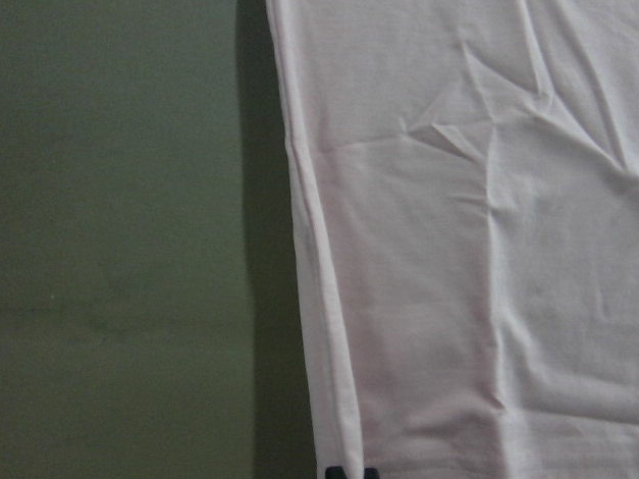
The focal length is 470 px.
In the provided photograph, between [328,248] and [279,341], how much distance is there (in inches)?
1.56

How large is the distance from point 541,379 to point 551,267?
47 millimetres

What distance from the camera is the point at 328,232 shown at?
0.605 ft

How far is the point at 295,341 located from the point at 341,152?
7.6cm

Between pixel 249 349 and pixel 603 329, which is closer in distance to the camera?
pixel 249 349

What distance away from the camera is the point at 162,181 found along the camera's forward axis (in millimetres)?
175

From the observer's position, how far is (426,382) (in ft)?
0.613

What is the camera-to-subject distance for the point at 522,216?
0.659 ft

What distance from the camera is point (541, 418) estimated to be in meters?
0.195

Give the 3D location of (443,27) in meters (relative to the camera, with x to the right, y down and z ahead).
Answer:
(0.053, -0.090, 0.201)

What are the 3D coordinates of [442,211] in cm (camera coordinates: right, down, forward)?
(5.0, -1.1, 19.3)

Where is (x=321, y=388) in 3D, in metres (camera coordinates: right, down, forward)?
(0.001, 0.053, 0.167)

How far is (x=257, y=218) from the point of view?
0.180 m

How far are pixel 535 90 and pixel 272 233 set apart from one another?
0.131 meters

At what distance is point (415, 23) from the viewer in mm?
199

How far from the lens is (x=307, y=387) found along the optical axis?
0.177 meters

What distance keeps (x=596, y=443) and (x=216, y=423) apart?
0.518 ft

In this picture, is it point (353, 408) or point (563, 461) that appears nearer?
point (353, 408)

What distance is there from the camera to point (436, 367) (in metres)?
0.188

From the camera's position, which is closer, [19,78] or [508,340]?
[19,78]

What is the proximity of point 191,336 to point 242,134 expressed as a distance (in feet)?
0.256
